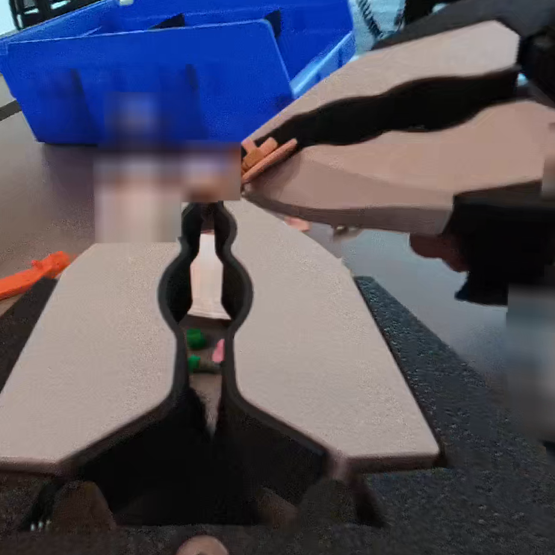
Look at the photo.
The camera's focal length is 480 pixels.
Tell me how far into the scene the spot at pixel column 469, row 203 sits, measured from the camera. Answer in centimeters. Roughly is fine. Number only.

13

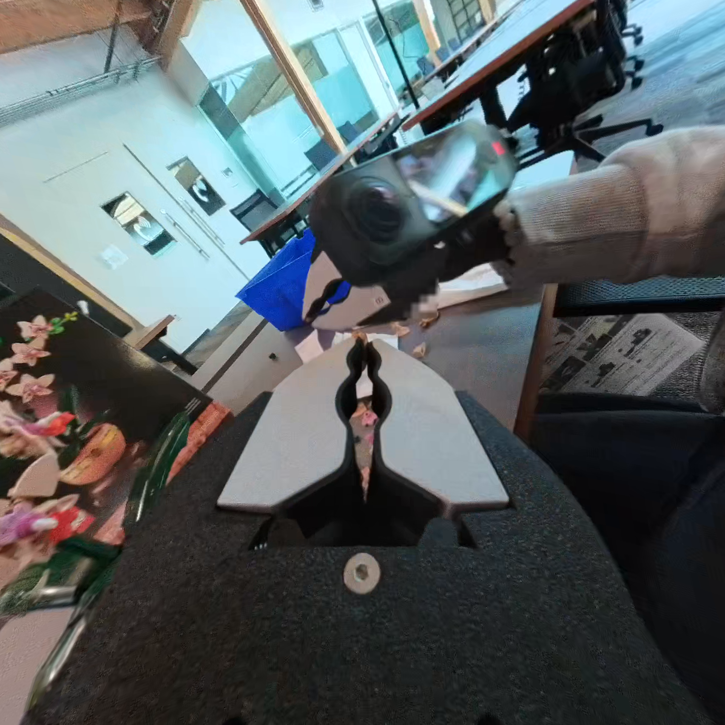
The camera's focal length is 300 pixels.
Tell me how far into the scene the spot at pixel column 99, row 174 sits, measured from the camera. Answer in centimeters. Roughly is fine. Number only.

382

